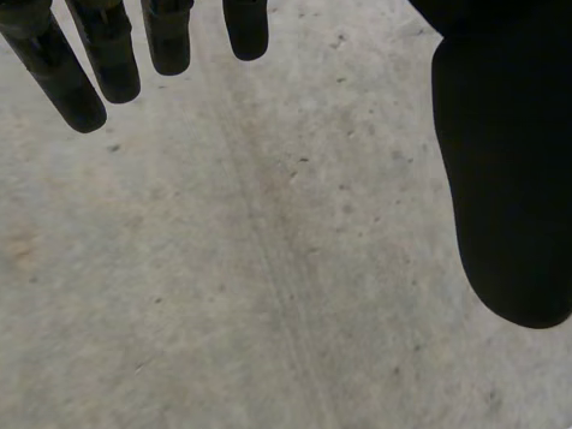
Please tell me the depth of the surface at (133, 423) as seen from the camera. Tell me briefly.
Roughly 44.6 centimeters from the viewpoint.
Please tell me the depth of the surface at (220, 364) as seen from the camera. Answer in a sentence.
I'd estimate 48.6 centimeters.
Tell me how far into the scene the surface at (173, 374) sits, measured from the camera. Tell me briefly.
About 46.9 centimeters.
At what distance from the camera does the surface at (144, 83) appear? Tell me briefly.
Approximately 52.9 centimeters.
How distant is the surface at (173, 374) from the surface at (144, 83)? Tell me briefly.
About 31.9 centimeters apart.
